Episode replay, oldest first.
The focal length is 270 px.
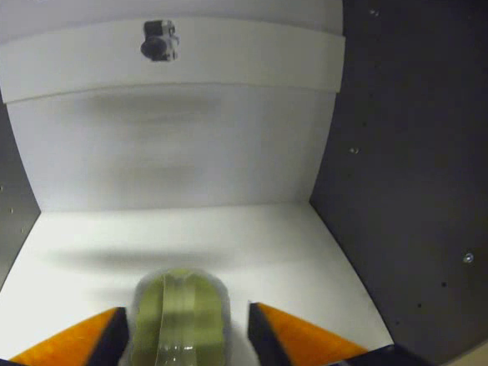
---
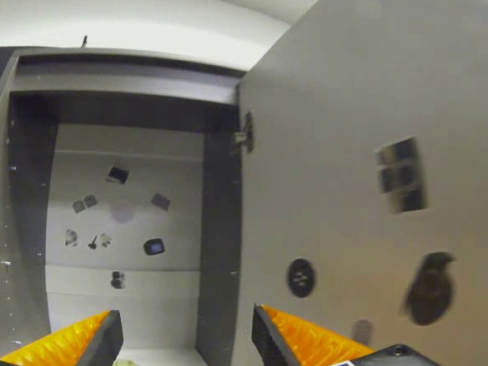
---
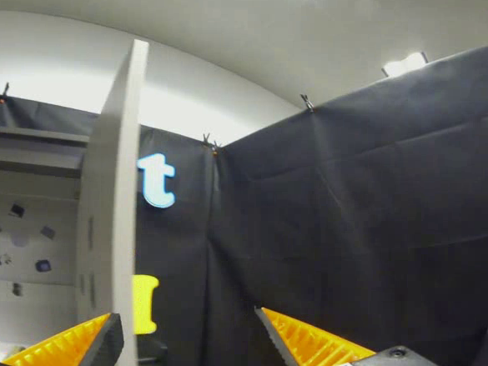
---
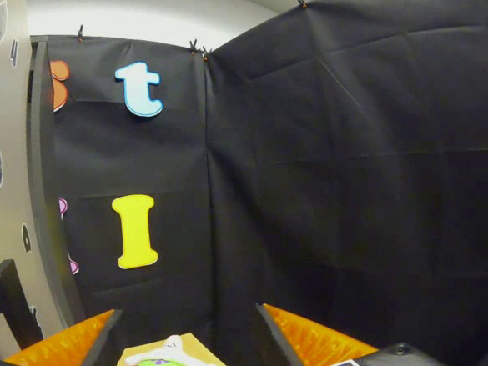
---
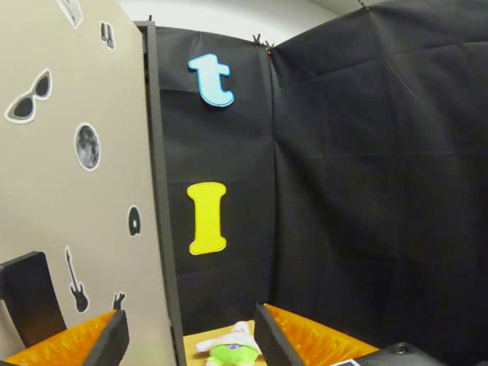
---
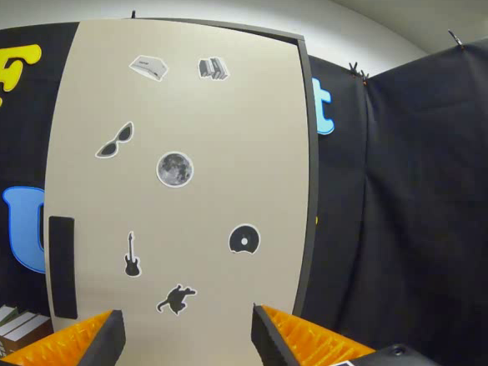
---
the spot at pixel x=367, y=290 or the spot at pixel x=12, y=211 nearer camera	spot at pixel x=12, y=211
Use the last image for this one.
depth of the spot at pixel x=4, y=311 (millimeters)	368
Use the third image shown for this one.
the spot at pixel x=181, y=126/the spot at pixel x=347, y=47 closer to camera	spot at pixel x=181, y=126
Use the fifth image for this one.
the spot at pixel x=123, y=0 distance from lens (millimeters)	866
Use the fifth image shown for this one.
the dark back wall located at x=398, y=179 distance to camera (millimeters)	734
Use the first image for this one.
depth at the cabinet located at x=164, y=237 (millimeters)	265
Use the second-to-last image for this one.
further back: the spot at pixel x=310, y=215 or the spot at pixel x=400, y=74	spot at pixel x=310, y=215
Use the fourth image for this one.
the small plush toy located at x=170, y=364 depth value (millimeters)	491
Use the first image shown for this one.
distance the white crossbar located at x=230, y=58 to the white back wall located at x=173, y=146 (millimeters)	117
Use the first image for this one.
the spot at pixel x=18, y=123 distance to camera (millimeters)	205
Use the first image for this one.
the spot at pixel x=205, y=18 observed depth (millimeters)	207
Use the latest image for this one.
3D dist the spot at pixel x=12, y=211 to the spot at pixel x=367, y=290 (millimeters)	1306
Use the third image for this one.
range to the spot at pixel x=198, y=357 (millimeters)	933
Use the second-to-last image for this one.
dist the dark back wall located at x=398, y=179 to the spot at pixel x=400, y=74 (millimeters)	370
